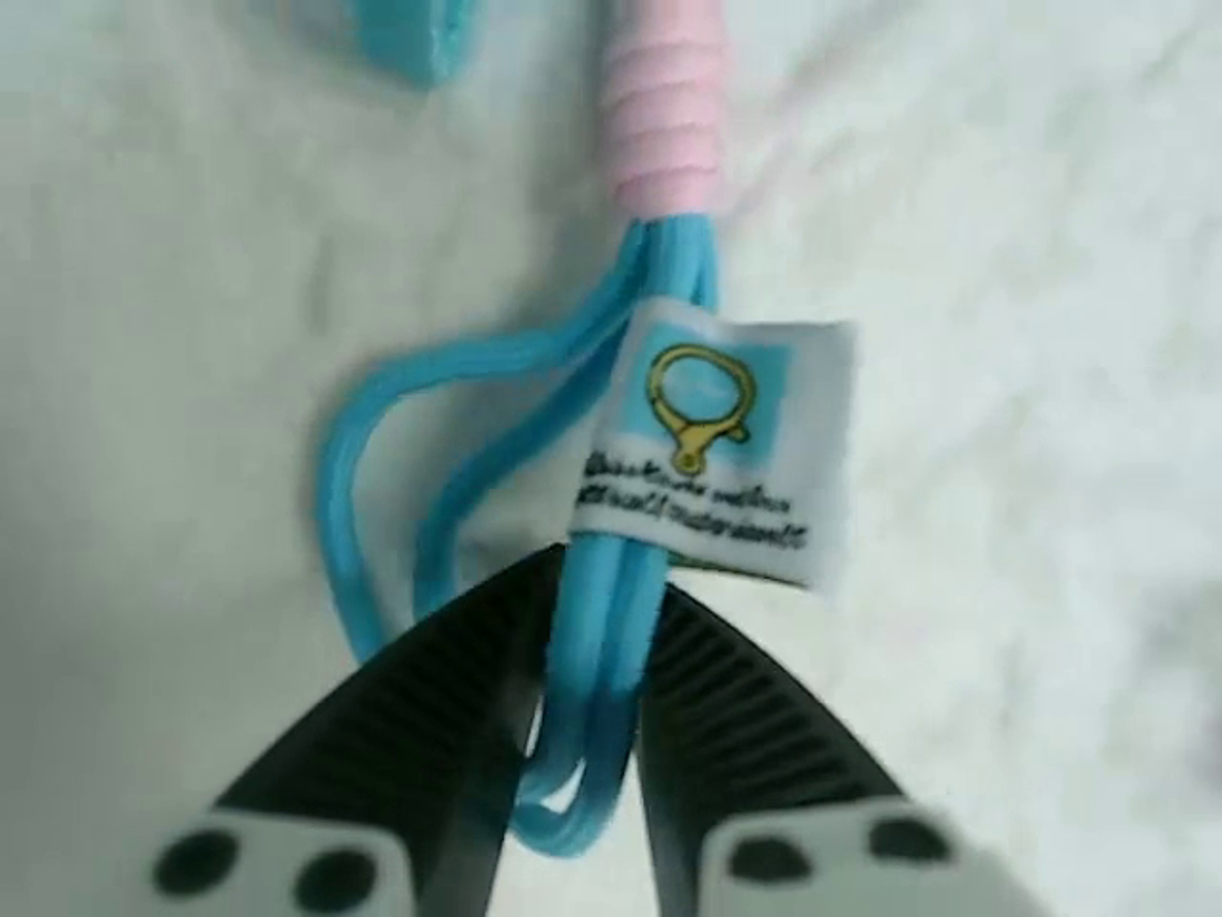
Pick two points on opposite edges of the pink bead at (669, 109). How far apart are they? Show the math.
Actual size ≈ 1.7 cm
Endpoints: (604, 109), (724, 109)
Apparent size = 724 - 604 = 120 px
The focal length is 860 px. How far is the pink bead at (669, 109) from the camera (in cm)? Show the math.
Distance = focal length × actual size / apparent size = 860 × 1.7 / 120 = 12.2 cm
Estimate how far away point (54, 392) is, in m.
0.129
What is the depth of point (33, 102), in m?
0.124
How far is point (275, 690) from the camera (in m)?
0.139
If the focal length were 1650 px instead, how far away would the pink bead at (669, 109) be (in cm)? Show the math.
Distance = focal length × actual size / apparent size = 1650 × 1.7 / 120 = 23.4 cm
